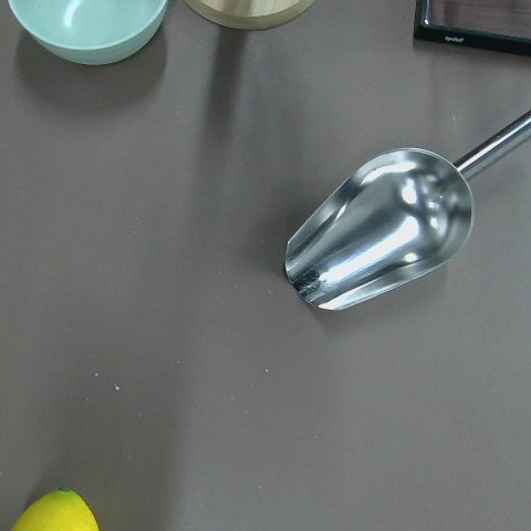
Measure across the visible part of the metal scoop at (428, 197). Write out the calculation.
Real size ≈ 8.7 cm
Edge pixels: (397, 149), (459, 246)
Size in pixels = √((459 − 397)² + (246 − 149)²) = 115 px
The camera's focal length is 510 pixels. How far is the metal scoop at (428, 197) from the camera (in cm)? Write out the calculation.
Distance from the camera = focal length × real size ÷ size in pixels = 510 × 8.7 ÷ 115 = 38.6 cm
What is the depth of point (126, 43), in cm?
40.9
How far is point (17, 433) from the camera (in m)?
0.395
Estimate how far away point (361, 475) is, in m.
0.388
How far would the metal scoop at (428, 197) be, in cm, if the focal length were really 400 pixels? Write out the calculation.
Distance from the camera = focal length × real size ÷ size in pixels = 400 × 8.7 ÷ 115 = 30.3 cm
